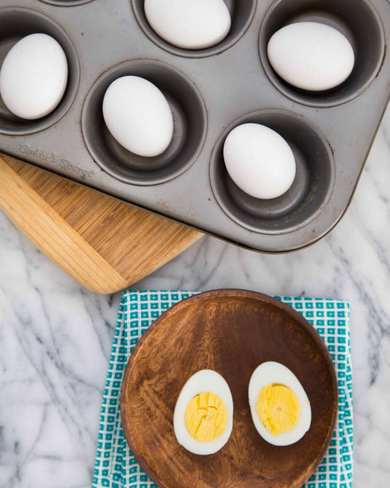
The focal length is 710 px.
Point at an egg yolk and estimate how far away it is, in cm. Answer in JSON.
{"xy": [205, 417], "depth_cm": 47.6}
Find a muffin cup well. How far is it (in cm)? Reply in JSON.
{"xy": [182, 125], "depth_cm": 47.2}
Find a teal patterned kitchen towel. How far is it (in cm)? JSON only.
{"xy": [143, 316], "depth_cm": 50.8}
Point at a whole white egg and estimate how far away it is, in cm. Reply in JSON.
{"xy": [311, 55], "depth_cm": 44.1}
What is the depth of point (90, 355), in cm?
52.4
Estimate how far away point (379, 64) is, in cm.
44.2
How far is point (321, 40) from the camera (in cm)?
44.2
